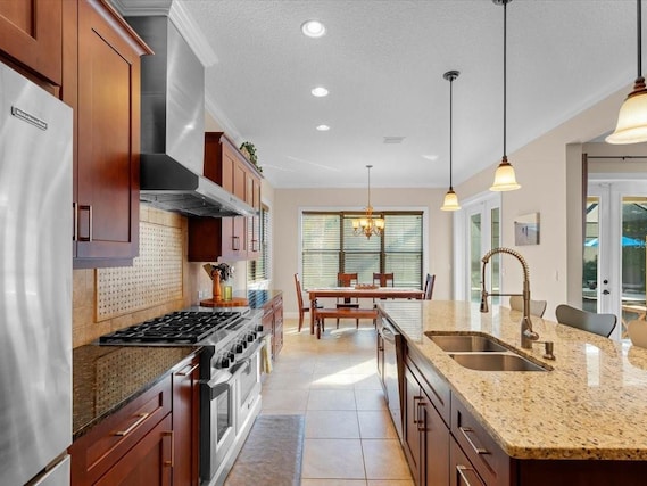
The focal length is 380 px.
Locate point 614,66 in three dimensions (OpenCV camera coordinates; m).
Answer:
(2.23, -1.35, 2.86)

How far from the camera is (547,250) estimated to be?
412 cm

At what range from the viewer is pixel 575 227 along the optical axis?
3.77m

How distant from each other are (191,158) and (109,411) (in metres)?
1.66

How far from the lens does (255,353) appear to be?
2.91 meters

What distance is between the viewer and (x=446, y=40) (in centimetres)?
252

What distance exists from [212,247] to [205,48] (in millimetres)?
1566

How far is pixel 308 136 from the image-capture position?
15.2 feet

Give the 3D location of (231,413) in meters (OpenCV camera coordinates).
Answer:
(-0.58, 1.08, 2.39)

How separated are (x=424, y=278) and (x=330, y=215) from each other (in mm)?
2350

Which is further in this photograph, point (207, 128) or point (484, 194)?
point (484, 194)

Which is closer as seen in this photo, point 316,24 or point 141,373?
point 141,373

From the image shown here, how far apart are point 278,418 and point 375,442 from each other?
86 cm

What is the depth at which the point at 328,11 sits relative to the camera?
2.22m

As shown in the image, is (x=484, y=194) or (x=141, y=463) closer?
(x=141, y=463)

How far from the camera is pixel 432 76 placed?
3047mm

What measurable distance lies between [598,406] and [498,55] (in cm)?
244

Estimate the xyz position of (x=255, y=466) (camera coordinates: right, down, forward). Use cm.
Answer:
(-45, 146, 248)

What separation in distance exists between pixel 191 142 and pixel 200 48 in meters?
0.69

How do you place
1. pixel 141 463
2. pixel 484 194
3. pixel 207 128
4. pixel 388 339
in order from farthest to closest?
1. pixel 484 194
2. pixel 207 128
3. pixel 388 339
4. pixel 141 463

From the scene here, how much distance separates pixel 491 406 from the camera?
3.81 ft

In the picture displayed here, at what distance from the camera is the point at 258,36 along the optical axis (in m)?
2.50

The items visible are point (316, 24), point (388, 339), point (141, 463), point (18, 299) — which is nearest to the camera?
point (18, 299)
